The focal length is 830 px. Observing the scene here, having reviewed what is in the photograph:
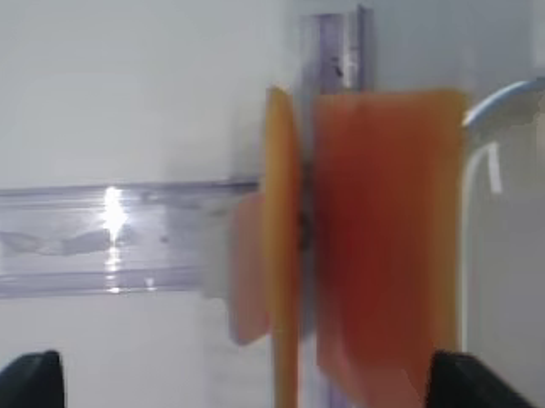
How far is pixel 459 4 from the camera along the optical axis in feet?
0.834

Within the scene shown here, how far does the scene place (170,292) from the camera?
0.268 meters

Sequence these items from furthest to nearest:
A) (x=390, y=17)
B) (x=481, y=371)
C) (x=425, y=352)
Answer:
(x=390, y=17)
(x=425, y=352)
(x=481, y=371)

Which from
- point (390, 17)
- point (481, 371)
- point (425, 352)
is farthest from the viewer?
point (390, 17)

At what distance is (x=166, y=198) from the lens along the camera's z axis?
263 millimetres

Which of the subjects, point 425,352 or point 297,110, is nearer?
point 425,352

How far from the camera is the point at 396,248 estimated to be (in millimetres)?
189

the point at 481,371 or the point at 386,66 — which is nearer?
the point at 481,371

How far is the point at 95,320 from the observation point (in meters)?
0.270

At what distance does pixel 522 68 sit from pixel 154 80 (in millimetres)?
113

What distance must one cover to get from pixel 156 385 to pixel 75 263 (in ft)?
0.158

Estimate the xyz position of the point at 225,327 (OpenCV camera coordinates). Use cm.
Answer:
(-1.5, 4.0, 27.0)

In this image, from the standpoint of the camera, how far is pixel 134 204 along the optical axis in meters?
0.264

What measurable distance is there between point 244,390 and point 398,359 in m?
0.089

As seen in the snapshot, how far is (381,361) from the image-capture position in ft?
0.676

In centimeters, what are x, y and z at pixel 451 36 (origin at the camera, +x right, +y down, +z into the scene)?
(5.4, -5.1, 25.6)

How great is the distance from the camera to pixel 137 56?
256 mm

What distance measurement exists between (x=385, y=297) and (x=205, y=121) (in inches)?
3.57

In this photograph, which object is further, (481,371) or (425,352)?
(425,352)

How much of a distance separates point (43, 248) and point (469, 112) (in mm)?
141

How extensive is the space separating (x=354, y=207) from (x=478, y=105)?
0.065m

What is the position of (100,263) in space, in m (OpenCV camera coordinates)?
(-0.056, 0.019, 0.267)

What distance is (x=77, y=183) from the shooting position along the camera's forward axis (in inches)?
10.33
